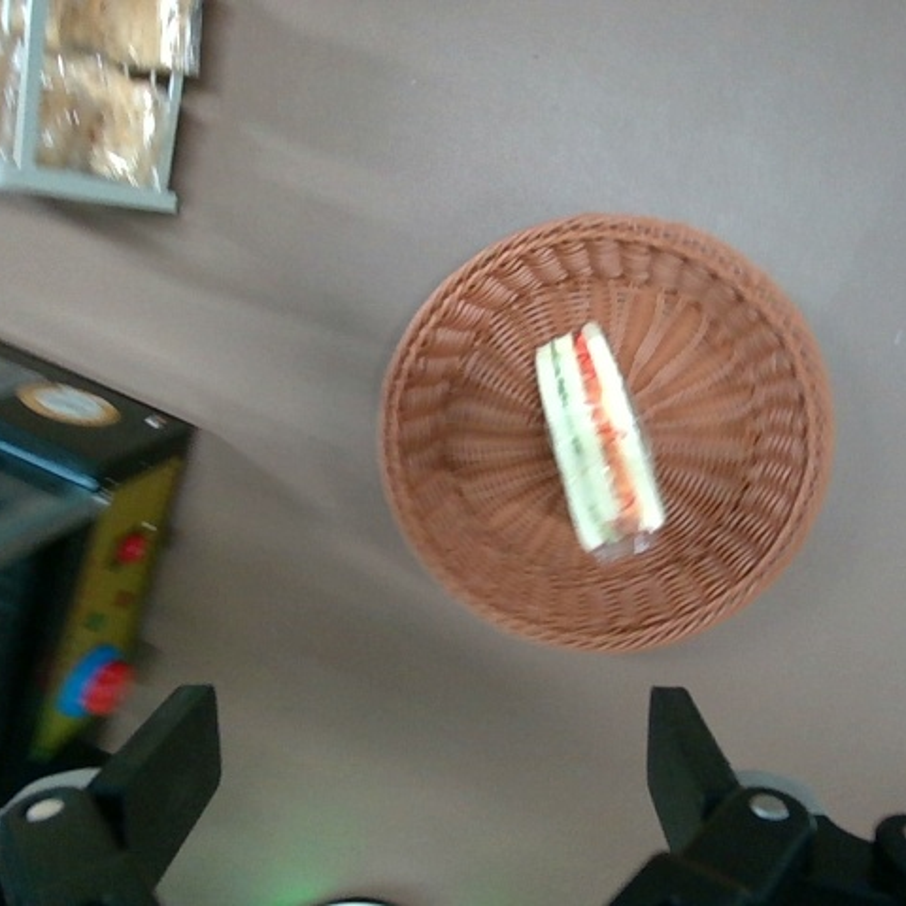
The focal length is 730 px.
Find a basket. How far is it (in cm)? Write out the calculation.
Pixel: (718, 357)
Edges: (382, 433), (831, 433)
Size in pixels = 831 - 382 = 449 px
True size ≈ 28.8 cm
Depth = focal length * true size / size in pixels = 730 * 28.8 / 449 = 46.8 cm
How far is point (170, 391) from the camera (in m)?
0.562
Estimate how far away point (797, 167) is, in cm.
46.9
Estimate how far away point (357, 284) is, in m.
0.523
